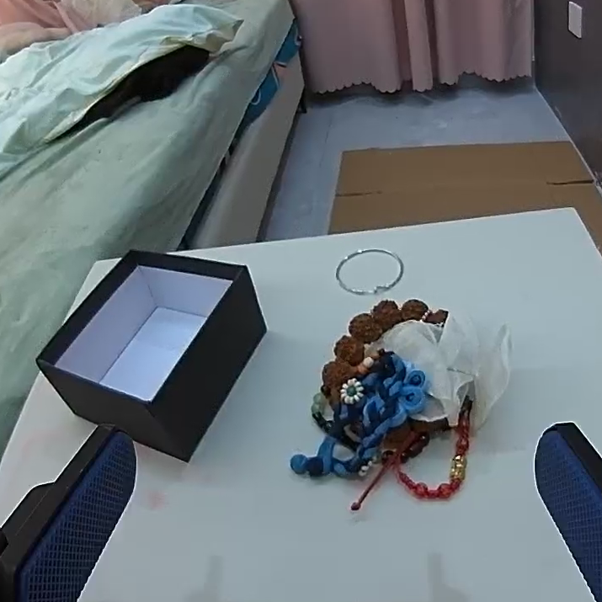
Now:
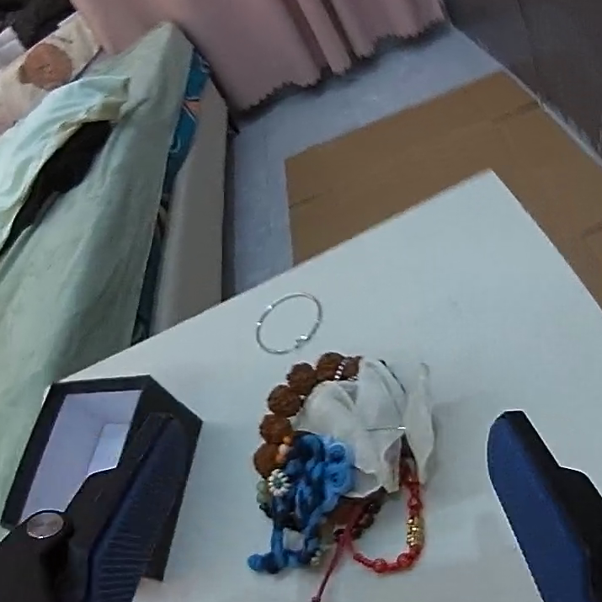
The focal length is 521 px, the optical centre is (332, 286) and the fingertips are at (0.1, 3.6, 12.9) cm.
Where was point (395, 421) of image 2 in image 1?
[469, 368]
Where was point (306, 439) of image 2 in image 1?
[391, 358]
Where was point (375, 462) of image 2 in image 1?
[448, 394]
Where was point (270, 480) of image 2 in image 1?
[343, 388]
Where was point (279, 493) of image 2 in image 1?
[349, 401]
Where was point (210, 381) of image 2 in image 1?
[284, 297]
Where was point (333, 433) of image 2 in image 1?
[416, 360]
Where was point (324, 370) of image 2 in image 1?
[409, 312]
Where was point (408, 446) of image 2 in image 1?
[473, 393]
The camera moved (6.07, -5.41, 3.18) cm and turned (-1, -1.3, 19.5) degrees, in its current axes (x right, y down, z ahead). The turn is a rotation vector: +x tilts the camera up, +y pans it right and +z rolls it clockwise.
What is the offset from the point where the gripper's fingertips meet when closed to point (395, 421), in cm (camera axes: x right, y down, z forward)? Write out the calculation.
In image 1: (469, 368)
Lens distortion: small
With the camera's turn undone = (469, 368) rotated by (1, 1.3, -19.5) degrees = (499, 307)
Parallax in y = 307 − 421 = -114 px
Pixels from centre = 307 − 286 = 21 px
Depth = (focal length × move down − pixels from centre × move ahead) / parallax = (521 × (-5.41) − 21 × 3.18) / (-114) = (-2818.61 − 66.78) / (-114) = -2885.39 / (-114) = 25.3 cm
Right of the camera ≈ 3.2 cm
Down from the camera ≈ 6.8 cm
From the fingertips = (right, down, depth) − fingertips = (3.2, 6.8, 25.3) − (0.1, 3.6, 12.9) = (3.1, 3.2, 12.4) cm
Between the fingers? no
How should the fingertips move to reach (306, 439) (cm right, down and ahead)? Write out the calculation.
In image 1: (391, 358)
Lens distortion: small
With the camera's turn undone = (391, 358) rotated by (1, 1.3, -19.5) degrees = (422, 323)
Parallax in x = 422 − 306 = 116 px
Pixels from centre = 422 − 332 = 90 px
Depth = (focal length × move right − pixels from centre × move ahead) / parallax = (521 × 6.07 − 90 × 3.18) / 116 = (3162.47 − 286.2) / 116 = 2876.27 / 116 = 24.8 cm
Right of the camera ≈ -1.2 cm
Down from the camera ≈ 7.5 cm
From the fingertips = (right, down, depth) − fingertips = (-1.2, 7.5, 24.8) − (0.1, 3.6, 12.9) = (-1.3, 3.9, 11.9) cm
Between the fingers? no
